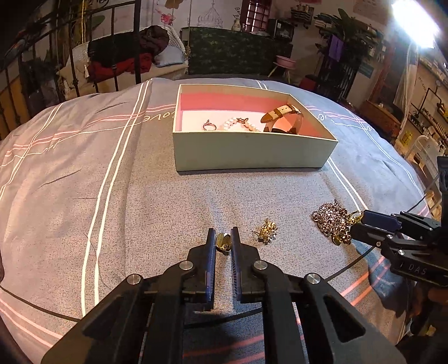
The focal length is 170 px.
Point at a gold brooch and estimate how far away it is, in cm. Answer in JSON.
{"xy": [267, 230], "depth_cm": 13.7}
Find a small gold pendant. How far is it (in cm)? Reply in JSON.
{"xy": [223, 241], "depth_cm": 12.9}
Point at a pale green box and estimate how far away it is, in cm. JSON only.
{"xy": [252, 151], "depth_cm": 17.5}
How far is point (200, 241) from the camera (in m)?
0.132
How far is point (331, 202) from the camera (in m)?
0.178
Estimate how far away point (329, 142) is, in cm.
18.0
